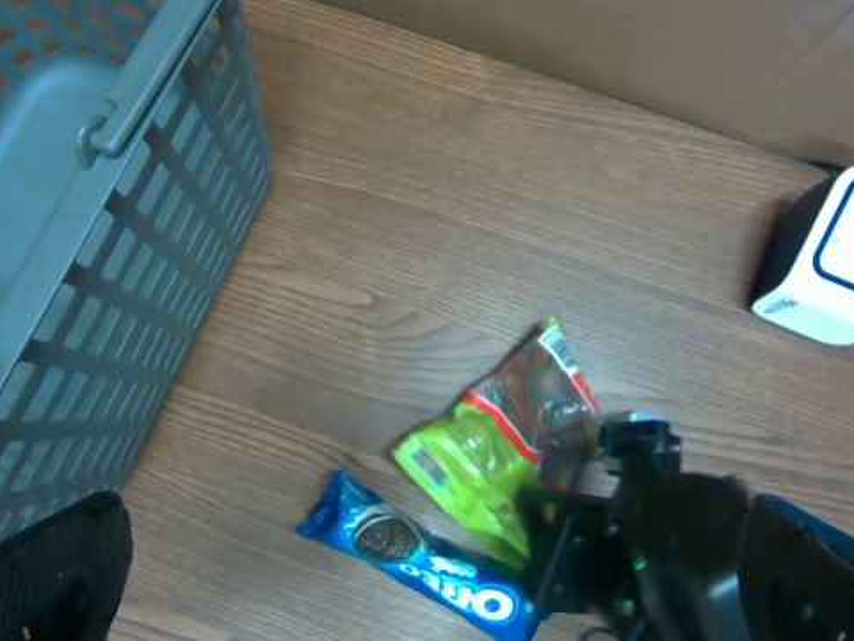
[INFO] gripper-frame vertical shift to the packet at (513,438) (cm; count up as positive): -19.7
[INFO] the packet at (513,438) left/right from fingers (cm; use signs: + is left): -6.5
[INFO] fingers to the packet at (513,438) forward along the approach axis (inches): 11.1
